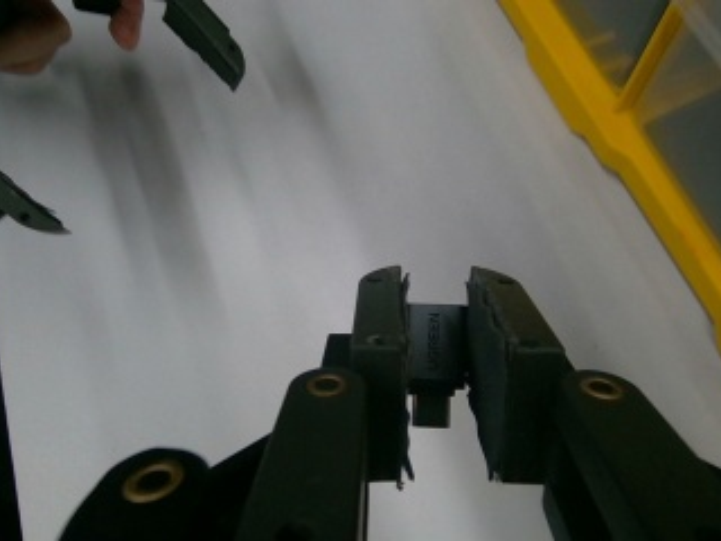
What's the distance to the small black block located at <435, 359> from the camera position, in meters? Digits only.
0.091

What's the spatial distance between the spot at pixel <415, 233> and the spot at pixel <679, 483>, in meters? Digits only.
0.191

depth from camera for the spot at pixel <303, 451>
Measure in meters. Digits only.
0.057

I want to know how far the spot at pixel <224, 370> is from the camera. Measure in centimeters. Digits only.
22.7

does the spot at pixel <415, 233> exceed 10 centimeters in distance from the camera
Yes.

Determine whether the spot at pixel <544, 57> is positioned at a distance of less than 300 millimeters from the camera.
Yes.

